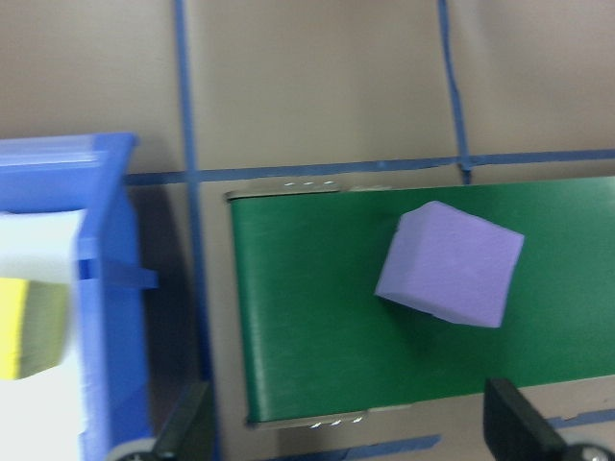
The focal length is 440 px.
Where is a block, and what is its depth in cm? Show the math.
Location: (451, 263)
Endpoints: (391, 242), (509, 285)
Span in the image = √((509 − 391)² + (285 − 242)²) = 126 px
Physical span ≈ 8.1 cm
Distance = focal length × physical span ÷ span in the image = 440 × 8.1 ÷ 126 = 28.3 cm
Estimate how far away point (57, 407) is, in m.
0.297
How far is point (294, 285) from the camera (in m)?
0.308
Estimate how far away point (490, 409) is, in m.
0.135
